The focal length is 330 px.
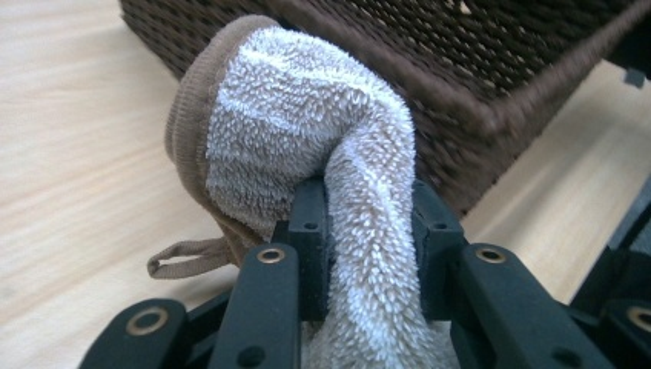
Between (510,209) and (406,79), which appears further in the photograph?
(510,209)

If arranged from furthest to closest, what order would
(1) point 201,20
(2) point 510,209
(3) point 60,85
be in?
(3) point 60,85
(2) point 510,209
(1) point 201,20

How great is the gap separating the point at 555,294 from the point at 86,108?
0.362 metres

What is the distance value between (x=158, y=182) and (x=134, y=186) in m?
0.015

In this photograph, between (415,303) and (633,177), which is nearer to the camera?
(415,303)

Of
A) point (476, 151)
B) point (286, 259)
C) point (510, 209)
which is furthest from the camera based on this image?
point (510, 209)

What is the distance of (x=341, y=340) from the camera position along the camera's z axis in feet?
0.230

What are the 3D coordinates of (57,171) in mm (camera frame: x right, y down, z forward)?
(-178, -9, 220)

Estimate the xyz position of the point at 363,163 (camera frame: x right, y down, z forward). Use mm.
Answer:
(10, -5, 86)

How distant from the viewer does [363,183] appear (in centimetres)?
8.4

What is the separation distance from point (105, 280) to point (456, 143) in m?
0.191

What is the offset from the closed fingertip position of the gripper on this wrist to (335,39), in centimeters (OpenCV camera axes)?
(-0.5, -7.2, 3.5)

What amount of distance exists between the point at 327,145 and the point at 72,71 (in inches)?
12.11

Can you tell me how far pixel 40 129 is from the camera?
24.1 centimetres

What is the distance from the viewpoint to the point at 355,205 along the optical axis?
82mm

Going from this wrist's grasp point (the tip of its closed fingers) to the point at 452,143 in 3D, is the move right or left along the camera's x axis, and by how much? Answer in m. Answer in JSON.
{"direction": "right", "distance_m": 0.043}

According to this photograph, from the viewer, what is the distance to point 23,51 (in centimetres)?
29.7

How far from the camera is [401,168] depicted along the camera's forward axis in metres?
0.087

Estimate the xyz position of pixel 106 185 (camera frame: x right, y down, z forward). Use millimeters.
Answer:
(-144, 0, 218)

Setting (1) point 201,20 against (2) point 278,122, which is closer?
(2) point 278,122

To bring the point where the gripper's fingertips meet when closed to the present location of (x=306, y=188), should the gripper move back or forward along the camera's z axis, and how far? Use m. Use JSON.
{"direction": "back", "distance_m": 0.021}

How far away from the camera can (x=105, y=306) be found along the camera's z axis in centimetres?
17.0

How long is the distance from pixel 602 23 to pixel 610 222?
0.528 ft

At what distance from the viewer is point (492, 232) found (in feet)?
0.766

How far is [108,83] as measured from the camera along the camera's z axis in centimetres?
28.3

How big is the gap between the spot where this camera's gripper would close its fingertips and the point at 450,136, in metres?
0.056

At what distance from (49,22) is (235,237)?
366 millimetres
